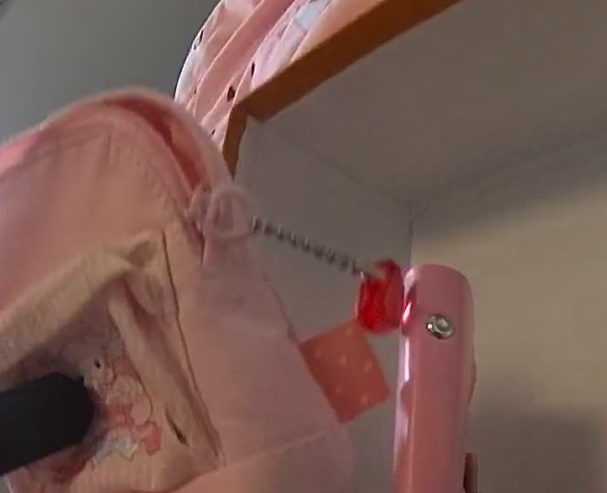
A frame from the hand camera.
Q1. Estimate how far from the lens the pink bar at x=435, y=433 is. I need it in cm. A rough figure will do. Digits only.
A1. 11

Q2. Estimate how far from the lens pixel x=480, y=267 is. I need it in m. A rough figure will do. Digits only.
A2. 0.26

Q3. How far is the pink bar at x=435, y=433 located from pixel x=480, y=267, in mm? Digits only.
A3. 153

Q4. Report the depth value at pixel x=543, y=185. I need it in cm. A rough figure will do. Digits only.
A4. 25

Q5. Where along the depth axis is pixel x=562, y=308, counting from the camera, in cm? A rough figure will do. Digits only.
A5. 22

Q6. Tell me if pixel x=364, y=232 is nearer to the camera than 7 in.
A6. No.

